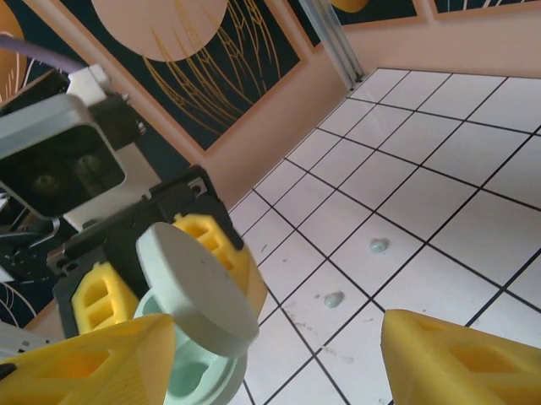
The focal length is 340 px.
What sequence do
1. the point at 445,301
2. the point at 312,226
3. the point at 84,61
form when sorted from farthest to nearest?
the point at 84,61
the point at 312,226
the point at 445,301

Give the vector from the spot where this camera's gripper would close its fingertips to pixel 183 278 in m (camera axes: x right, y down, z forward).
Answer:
(-0.028, -0.012, 0.008)

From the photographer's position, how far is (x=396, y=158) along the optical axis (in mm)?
549

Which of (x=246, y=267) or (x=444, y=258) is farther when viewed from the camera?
(x=444, y=258)

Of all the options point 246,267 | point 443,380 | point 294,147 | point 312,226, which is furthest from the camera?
point 294,147

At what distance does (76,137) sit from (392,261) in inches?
15.66

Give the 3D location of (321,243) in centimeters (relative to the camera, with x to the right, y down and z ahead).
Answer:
(8.1, 5.9, 52.7)

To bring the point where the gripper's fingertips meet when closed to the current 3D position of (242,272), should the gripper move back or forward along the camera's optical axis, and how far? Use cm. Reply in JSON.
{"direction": "forward", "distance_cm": 5.4}

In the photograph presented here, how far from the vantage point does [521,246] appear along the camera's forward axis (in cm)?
35.4

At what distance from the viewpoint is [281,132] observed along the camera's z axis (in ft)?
2.684

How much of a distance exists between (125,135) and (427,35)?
2.003ft

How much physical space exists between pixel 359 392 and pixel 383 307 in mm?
99

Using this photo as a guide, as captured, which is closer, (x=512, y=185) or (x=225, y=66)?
(x=512, y=185)

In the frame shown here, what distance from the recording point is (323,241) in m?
0.528

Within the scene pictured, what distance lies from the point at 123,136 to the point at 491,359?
0.158 meters

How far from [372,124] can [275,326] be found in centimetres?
41.6

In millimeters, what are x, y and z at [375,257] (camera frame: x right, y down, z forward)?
(143, 70, 452)

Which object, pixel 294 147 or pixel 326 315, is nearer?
pixel 326 315

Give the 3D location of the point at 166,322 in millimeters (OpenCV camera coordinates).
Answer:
(-27, 31, 87)

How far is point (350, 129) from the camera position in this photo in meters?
0.675

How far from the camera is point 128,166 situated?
0.577 feet

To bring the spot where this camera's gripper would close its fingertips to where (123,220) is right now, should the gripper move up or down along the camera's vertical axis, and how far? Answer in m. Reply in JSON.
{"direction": "up", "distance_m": 0.027}

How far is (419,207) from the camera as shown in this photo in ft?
1.515

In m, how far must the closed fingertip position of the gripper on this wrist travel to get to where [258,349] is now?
0.414

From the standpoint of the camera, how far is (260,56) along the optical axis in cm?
73.5

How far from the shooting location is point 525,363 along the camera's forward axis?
6.2cm

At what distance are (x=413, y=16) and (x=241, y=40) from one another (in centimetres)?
33.8
